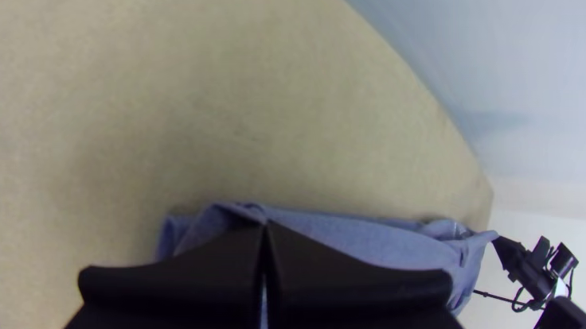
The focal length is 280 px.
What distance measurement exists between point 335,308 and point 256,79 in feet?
0.486

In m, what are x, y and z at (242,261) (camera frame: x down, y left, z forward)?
(0.023, 0.012, 0.061)

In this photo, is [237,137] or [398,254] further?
[398,254]

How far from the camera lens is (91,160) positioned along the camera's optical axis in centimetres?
10.8

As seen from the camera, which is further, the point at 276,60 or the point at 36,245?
the point at 276,60

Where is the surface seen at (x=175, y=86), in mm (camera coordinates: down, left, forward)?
(-42, 62, 133)

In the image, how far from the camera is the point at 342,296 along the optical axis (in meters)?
0.040

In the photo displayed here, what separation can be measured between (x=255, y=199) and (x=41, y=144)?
12.9 cm

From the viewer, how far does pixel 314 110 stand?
0.194 m

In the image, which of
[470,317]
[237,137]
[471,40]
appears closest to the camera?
[237,137]

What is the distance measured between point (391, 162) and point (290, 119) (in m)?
0.133

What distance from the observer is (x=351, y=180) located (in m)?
0.226

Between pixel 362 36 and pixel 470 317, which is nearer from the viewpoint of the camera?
pixel 362 36

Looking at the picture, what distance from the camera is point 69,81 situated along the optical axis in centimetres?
9.7

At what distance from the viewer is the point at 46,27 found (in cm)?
8.3

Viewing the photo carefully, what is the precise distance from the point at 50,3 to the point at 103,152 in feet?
0.295

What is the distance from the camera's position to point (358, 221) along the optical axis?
0.727 feet

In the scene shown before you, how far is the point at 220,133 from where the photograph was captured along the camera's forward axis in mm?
151

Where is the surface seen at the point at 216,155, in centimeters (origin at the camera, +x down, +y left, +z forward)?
(-0.5, 4.3, 15.2)

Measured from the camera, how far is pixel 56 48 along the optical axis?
0.291 feet

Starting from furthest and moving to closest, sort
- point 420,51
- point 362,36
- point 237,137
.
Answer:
point 420,51, point 362,36, point 237,137

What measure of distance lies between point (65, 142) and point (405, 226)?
1.030 ft

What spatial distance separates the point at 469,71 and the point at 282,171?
439mm
